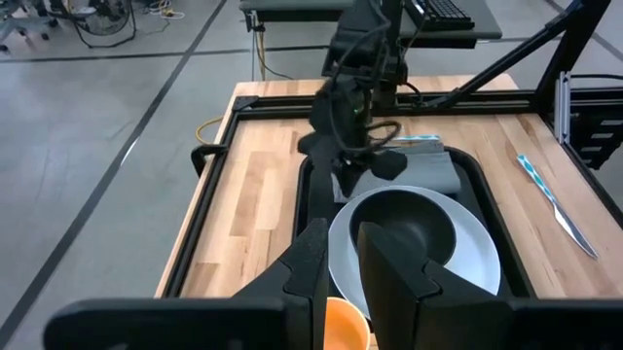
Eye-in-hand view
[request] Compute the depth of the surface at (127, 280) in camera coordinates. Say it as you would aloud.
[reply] One hundred forty-four centimetres.
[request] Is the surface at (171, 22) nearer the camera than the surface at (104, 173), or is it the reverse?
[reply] The surface at (104, 173).
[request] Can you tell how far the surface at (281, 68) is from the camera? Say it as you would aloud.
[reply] Two hundred sixty-seven centimetres.
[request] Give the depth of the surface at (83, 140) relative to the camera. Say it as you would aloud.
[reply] Two hundred seventeen centimetres.
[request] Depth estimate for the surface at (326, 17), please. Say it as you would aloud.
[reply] Ninety-three centimetres.
